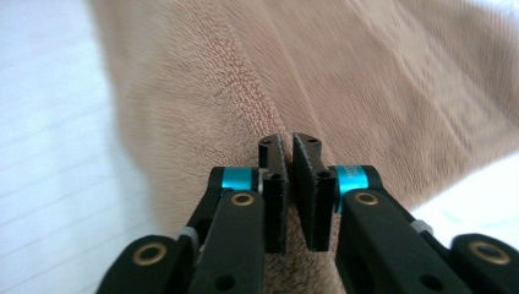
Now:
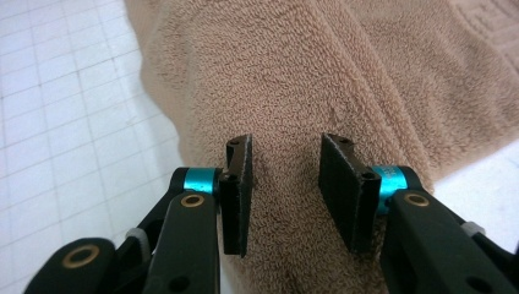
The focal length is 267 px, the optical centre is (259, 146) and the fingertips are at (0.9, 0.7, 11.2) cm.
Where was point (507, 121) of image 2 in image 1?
[437, 175]
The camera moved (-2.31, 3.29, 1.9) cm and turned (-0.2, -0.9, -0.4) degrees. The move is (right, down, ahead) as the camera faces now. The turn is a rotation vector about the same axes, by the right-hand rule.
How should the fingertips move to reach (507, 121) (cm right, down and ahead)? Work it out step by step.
Match in image 1: (437, 175)
Lens distortion: small
Corrected for the turn = (437, 175) rotated by (0.2, 0.9, 0.4) degrees = (443, 176)
Disparity in x = 443 - 507 = -64 px
Pixels from centre = 443 - 259 = 184 px
Depth = (focal length * move right - pixels from centre * move ahead) / disparity = (267 * (-2.31) - 184 * 1.9) / (-64) = (-616.77 - 349.6) / (-64) = -966.37 / (-64) = 15.1 cm
Right of the camera ~ 14.2 cm
Down from the camera ~ -1.4 cm
From the fingertips = (right, down, depth) - fingertips = (14.2, -1.4, 15.1) - (0.9, 0.7, 11.2) = (13.3, -2.1, 3.9) cm
Would the fingertips close on that exact spot? no
